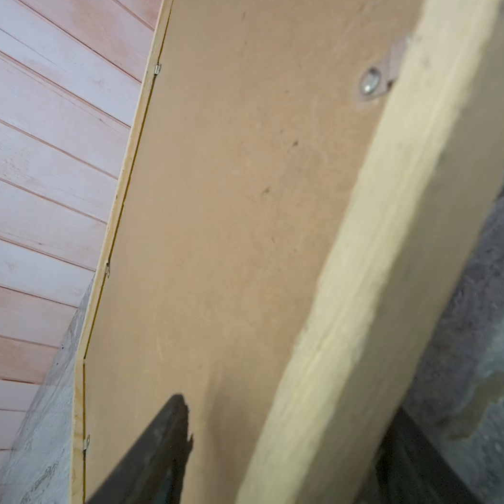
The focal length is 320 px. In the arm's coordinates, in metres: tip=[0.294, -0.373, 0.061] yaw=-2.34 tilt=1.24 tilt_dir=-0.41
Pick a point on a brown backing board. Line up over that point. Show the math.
Brown backing board: at (295, 5)
Where the gripper would land: (275, 412)
Gap right in the image ≈ 0.050 m
Gap up in the image ≈ 0.097 m
Image right, in the arm's axes = (cos(yaw), sin(yaw)) = (cos(-2.34), sin(-2.34)) = (-0.696, -0.718)
Image up, in the arm's axes = (-sin(yaw), cos(yaw)) = (0.718, -0.696)
Move = gap right × image right + gap up × image up = 0.050 × (-0.696, -0.718) + 0.097 × (0.718, -0.696) = (0.035, -0.103) m
Target = tip + move = (0.294, -0.373) + (0.035, -0.103) = (0.329, -0.476) m
Length of the move = √(0.035² + (-0.103)²) = 0.109 m
Lined up before moving (within 0.02 m)? 0.109 ≥ 0.02, so no
